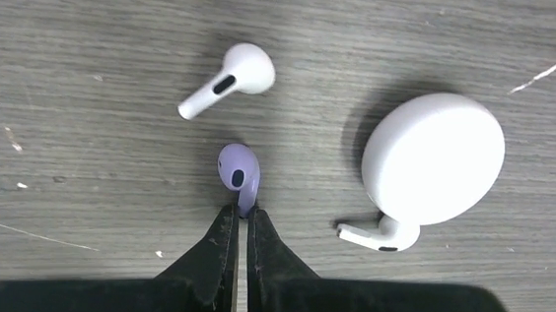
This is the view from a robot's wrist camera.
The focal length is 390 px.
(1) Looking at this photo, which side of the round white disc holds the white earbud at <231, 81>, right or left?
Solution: left
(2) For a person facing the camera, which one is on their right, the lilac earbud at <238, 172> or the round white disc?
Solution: the lilac earbud
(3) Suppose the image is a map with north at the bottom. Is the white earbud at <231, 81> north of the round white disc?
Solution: no
